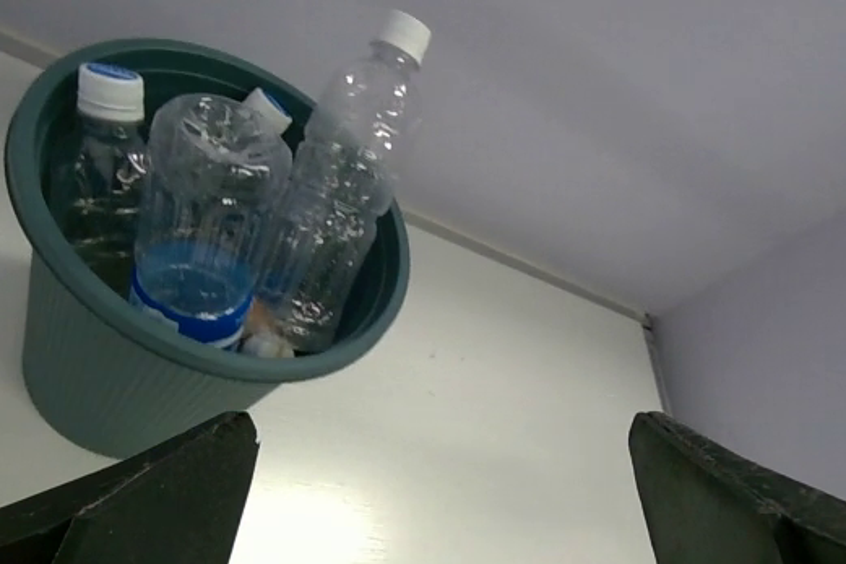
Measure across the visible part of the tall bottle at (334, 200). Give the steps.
Real size ≈ 20.6 cm
Opposite edges: (283, 338), (406, 13)
Apparent size = √((406 − 283)² + (338 − 13)²) = 347 px
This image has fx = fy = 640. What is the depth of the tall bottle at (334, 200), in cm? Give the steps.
Depth = focal length × real size ÷ apparent size = 640 × 20.6 ÷ 347 = 38.0 cm
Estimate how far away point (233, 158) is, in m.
0.314
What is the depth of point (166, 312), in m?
0.336
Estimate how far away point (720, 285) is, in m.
1.067
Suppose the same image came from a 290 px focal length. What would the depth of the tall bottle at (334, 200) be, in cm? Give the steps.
Depth = focal length × real size ÷ apparent size = 290 × 20.6 ÷ 347 = 17.2 cm
